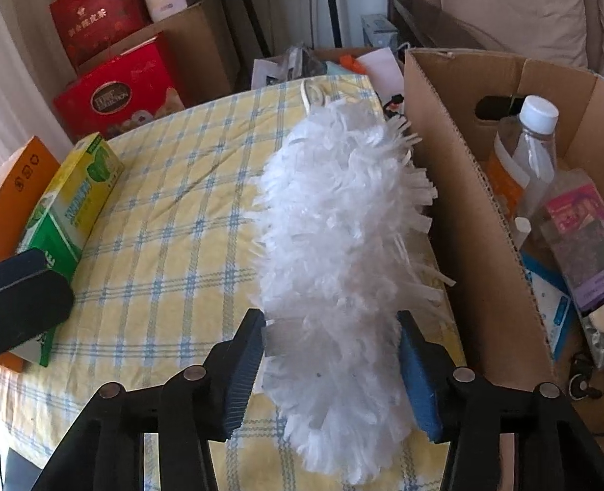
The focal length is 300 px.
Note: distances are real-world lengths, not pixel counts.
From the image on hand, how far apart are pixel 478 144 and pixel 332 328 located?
0.982 ft

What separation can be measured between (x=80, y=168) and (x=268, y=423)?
283 mm

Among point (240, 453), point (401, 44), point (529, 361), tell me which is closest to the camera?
point (529, 361)

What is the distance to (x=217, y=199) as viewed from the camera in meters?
0.23

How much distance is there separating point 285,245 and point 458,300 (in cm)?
11.2

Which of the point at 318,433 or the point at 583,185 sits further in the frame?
the point at 583,185

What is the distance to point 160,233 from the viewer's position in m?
0.23

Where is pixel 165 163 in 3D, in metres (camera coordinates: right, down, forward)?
(-0.142, -0.084, 0.283)

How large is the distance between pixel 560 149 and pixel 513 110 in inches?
4.28

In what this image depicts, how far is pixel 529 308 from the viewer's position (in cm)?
8.7

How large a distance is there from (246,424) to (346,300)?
96mm

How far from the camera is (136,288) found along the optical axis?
0.671ft

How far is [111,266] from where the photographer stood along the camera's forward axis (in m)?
0.22

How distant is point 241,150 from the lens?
265 millimetres

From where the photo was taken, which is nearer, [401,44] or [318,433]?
[318,433]

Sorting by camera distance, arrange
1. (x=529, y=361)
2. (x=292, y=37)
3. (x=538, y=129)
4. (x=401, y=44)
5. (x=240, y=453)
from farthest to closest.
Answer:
(x=292, y=37) > (x=401, y=44) > (x=538, y=129) > (x=240, y=453) > (x=529, y=361)

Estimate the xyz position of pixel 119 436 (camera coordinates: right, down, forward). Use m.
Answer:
(-0.044, 0.045, 0.052)

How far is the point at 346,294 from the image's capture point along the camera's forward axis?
105 millimetres

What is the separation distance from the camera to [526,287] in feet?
0.29

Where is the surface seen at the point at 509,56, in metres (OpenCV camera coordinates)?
(0.198, -0.185, 0.200)

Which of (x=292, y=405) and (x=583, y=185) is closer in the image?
(x=292, y=405)

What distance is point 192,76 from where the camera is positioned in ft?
2.09

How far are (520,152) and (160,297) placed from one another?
285mm
